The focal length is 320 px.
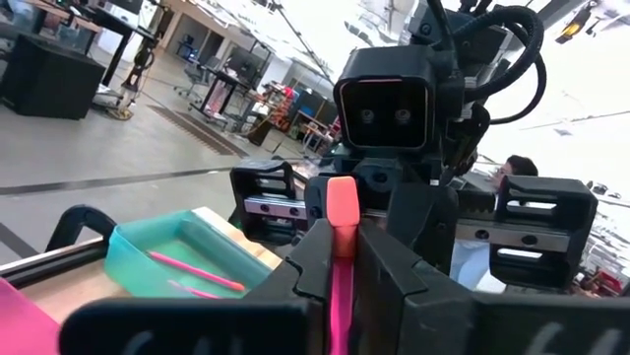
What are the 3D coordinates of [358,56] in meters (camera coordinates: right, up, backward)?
(0.023, 0.068, -0.176)

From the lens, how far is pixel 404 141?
0.591 ft

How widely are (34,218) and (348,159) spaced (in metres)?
2.25

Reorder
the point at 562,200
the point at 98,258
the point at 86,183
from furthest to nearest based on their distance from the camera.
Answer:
the point at 86,183, the point at 98,258, the point at 562,200

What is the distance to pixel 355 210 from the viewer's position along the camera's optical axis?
0.331 ft

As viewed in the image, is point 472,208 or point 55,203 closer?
point 472,208

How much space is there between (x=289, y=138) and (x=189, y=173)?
2.37m

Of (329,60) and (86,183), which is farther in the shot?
(329,60)

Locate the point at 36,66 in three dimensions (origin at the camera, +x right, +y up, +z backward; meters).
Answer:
(-2.331, 0.947, -2.626)

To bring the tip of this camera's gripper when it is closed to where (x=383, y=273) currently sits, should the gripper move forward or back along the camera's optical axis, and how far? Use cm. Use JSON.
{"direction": "back", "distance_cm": 3.4}

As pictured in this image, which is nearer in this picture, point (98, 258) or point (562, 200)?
point (562, 200)

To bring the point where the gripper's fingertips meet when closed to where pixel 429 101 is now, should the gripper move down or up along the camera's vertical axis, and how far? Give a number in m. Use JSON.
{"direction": "up", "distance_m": 0.060}

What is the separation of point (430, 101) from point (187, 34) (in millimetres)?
6202

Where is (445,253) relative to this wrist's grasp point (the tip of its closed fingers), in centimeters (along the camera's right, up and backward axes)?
(5.4, -1.8, -5.0)

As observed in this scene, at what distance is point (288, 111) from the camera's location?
17.987 ft

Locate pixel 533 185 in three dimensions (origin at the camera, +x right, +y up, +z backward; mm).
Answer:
(115, -3, -168)

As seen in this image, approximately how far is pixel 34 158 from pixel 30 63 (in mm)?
985

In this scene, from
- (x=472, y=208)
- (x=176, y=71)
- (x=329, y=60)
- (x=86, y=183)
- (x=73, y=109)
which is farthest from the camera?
(x=176, y=71)

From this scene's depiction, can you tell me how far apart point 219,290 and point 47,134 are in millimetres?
2966

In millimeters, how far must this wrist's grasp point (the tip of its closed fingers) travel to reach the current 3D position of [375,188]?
76

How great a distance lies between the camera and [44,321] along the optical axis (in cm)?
29.0

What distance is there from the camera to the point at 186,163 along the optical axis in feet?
12.25

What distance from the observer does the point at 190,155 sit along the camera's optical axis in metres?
4.06

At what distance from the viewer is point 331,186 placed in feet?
0.34

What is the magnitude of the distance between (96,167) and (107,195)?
41.8 cm

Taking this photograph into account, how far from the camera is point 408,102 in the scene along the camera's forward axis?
16.5 centimetres

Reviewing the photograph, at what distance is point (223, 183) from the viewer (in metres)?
3.79
